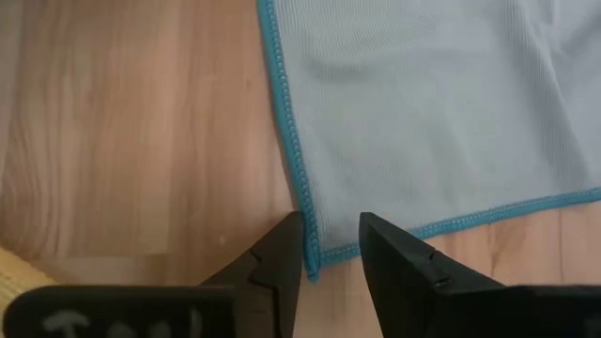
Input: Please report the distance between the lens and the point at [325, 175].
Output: 11.3 centimetres.
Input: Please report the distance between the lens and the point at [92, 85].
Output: 9.1 centimetres.
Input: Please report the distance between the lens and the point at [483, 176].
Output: 14.0 centimetres.
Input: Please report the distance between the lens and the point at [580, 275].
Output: 15.6 centimetres.
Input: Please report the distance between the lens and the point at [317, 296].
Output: 10.8 centimetres.
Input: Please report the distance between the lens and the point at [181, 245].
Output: 9.5 centimetres.
